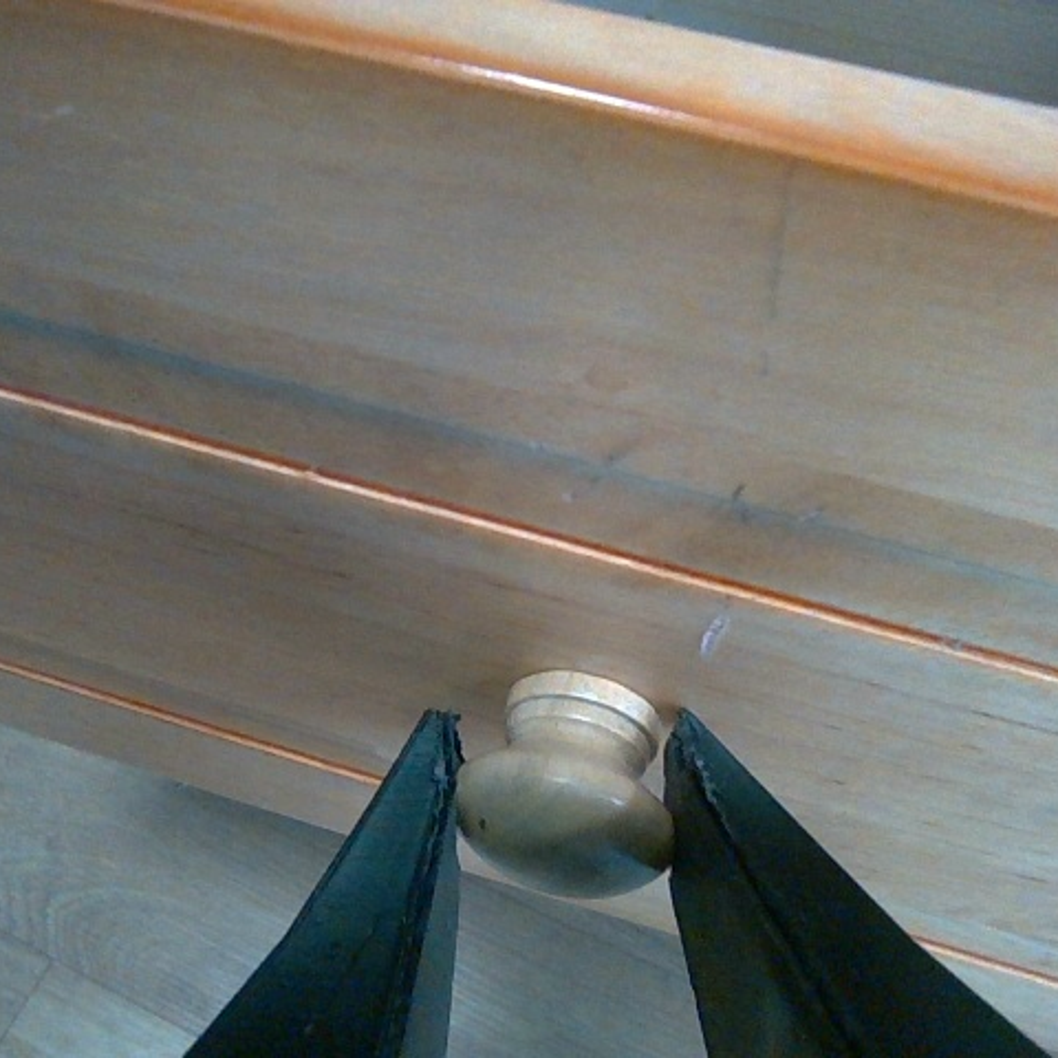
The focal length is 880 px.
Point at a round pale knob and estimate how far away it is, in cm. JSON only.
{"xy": [554, 805], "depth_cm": 8.4}
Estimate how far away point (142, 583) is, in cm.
10.3
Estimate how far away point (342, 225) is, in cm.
5.9
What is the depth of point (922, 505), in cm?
6.5
